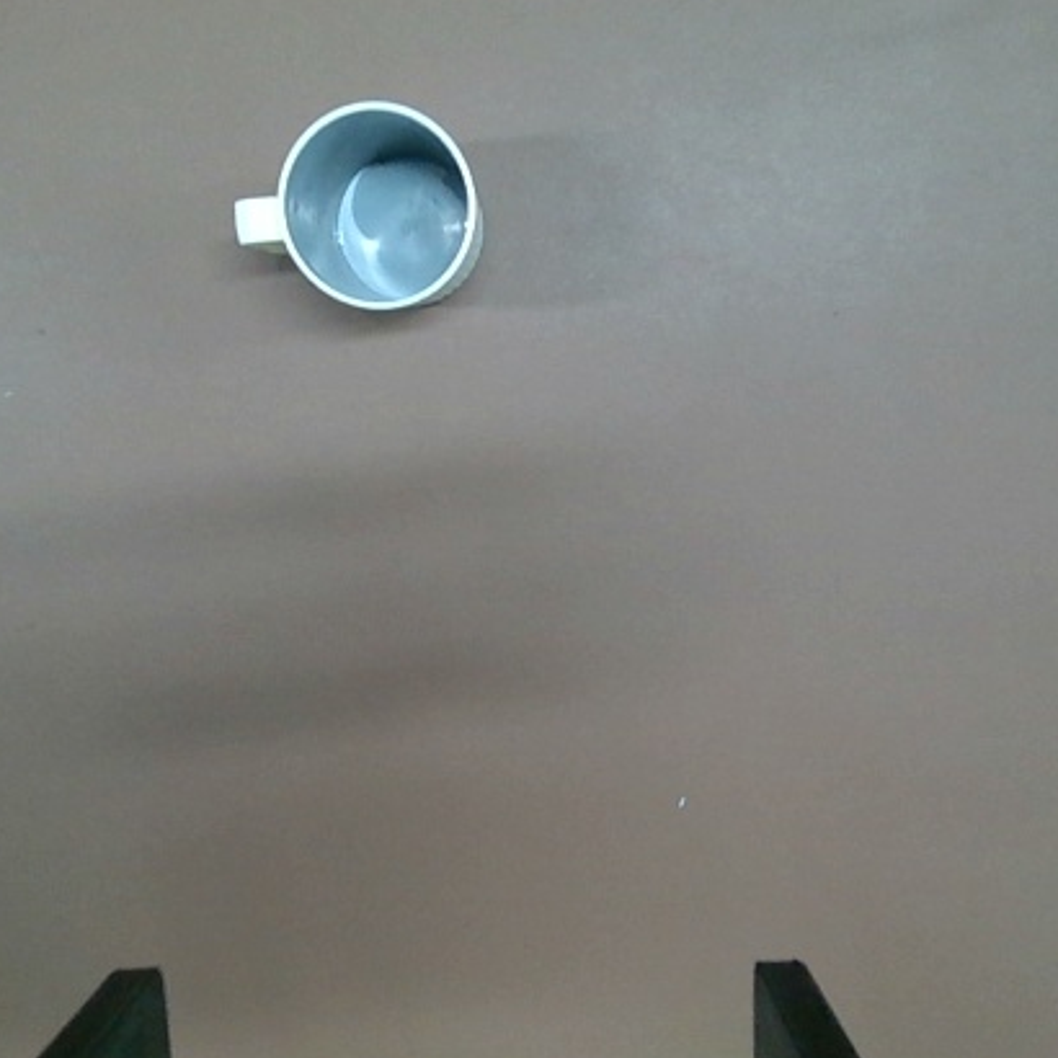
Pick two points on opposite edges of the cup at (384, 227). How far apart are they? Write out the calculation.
True span ~ 9.4 cm
Endpoints: (295, 142), (450, 290)
Apparent span = sqrt((450 - 295)**2 + (290 - 142)**2) = 214 px
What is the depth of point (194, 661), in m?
0.581
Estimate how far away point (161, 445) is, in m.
0.545
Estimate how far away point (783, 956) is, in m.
0.620
